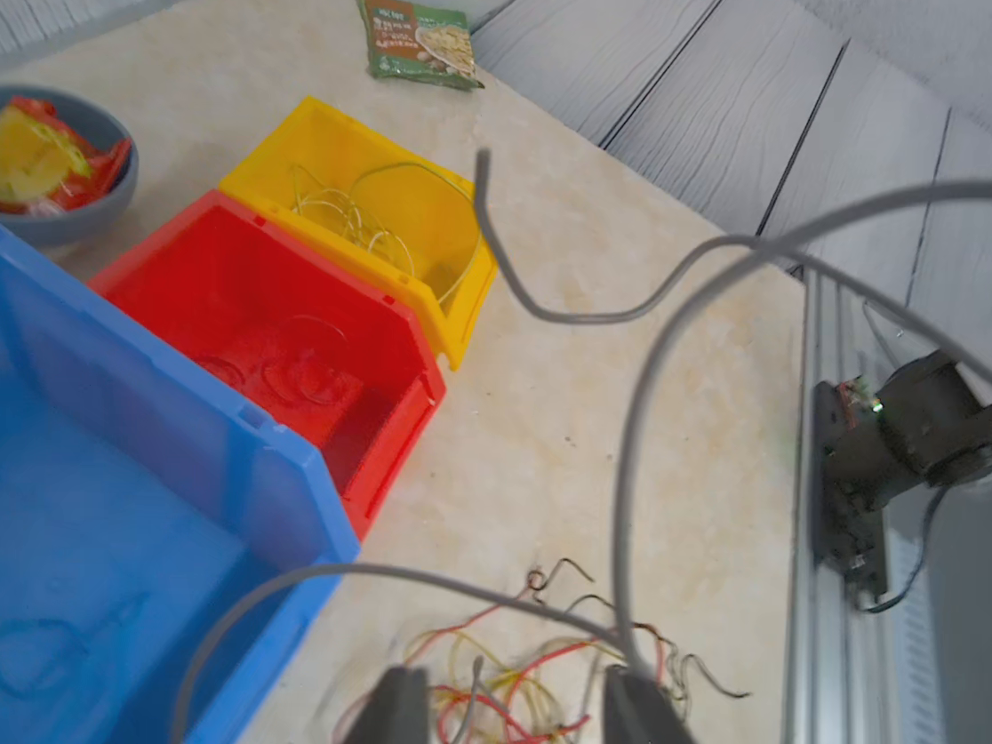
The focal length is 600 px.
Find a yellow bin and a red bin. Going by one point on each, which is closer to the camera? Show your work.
Yellow bin: at (380, 208), depth ≈ 46.6 cm
Red bin: at (303, 338), depth ≈ 39.6 cm
Depths: 39.6 < 46.6
Answer: red bin
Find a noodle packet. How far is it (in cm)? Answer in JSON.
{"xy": [416, 37], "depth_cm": 65.7}
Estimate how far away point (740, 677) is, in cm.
40.3
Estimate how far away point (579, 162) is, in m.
0.675
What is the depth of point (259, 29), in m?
0.581
